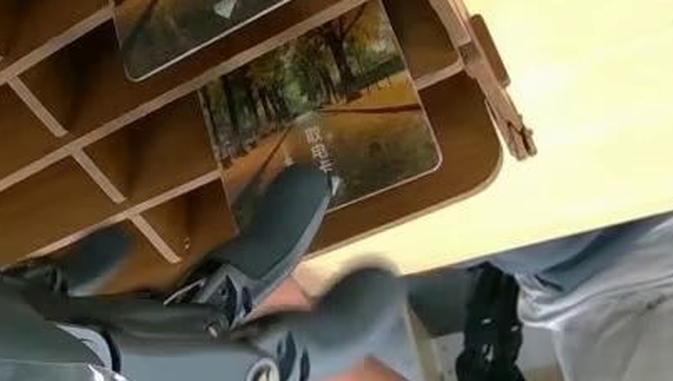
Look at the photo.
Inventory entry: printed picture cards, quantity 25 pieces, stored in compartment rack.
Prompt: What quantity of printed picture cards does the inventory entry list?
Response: The entry lists 25 pieces.

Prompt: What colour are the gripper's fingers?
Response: Dark grey

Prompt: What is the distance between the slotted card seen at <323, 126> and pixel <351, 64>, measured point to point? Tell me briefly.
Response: The estimated distance from pixel <351, 64> to the slotted card seen at <323, 126> is 15mm.

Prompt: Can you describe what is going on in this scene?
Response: A robotic hand with dark fingers is reaching towards a card printed with a tree-lined path. The card rests on a brown rack divided into compartments, with another card partly visible at the top. The rack sits on a pale surface, and light grey fabric shows at the lower right.

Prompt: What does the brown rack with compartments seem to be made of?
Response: Wood

